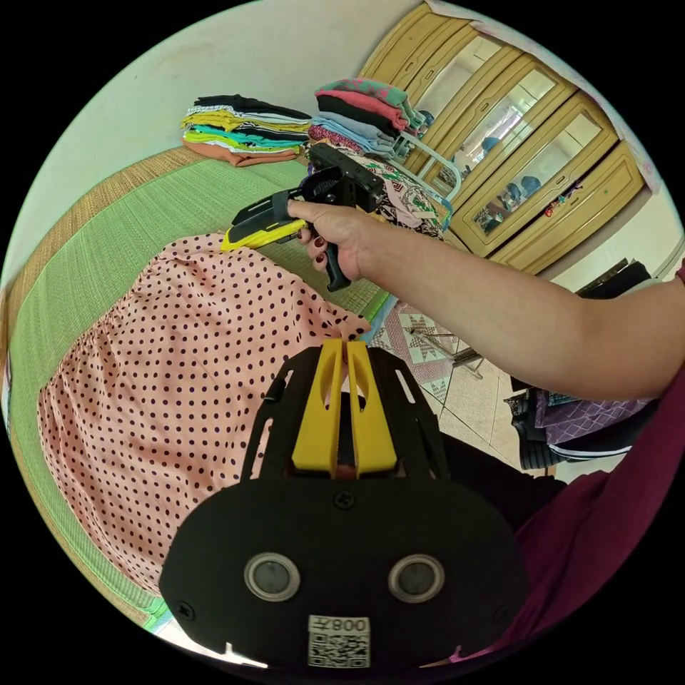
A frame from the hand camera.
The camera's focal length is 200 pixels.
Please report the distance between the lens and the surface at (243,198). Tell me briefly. 48.0 centimeters, roughly.
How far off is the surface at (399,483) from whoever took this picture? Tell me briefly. It's 5.2 centimeters away.
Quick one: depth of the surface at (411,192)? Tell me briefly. The surface at (411,192) sits about 61.4 centimeters away.
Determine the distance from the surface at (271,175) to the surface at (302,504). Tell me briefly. approx 94.7 centimeters
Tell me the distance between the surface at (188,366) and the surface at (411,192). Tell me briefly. About 88.1 centimeters, straight-line.
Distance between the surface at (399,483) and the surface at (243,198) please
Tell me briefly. My estimate is 75.4 centimeters.
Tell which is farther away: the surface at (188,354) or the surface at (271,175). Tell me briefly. Probably the surface at (271,175).
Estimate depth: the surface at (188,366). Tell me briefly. 25.3 centimeters.
